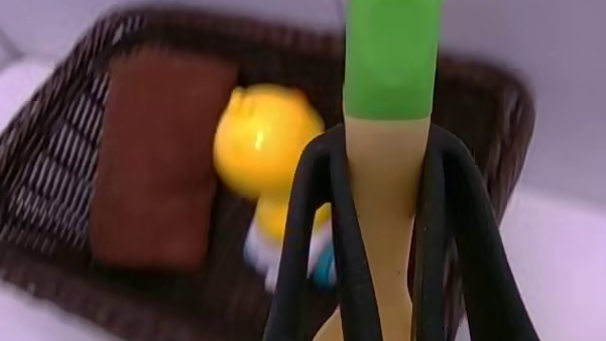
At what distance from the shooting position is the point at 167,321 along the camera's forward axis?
1.030 feet

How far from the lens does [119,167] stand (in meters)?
0.406

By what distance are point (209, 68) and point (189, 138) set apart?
4.7cm

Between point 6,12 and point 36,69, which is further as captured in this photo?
point 36,69

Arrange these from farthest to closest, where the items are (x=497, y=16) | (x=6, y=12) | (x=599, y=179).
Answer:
(x=6, y=12), (x=599, y=179), (x=497, y=16)

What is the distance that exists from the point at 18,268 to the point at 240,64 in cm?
17.6

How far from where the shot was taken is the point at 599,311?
1.157ft

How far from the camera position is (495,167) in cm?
29.5

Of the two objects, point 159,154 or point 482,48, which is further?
point 159,154

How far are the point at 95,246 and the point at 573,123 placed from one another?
0.286 m

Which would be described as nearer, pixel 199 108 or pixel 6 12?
pixel 199 108

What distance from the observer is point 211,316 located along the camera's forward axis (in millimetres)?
399

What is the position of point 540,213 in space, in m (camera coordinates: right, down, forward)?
(0.146, 0.026, 0.398)

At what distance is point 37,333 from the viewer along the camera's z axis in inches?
17.61

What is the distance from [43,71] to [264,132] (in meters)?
0.381

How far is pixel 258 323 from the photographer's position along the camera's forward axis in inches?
15.20

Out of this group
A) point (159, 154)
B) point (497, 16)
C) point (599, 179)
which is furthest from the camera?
point (159, 154)

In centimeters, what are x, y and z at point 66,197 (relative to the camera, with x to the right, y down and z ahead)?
(-15.6, 1.8, 43.7)

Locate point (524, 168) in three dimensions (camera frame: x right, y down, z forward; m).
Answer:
(0.132, -0.001, 0.388)

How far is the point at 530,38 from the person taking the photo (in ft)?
1.011

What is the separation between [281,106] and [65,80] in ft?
0.613

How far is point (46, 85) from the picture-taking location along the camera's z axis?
440mm

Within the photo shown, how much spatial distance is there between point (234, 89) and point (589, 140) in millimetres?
214
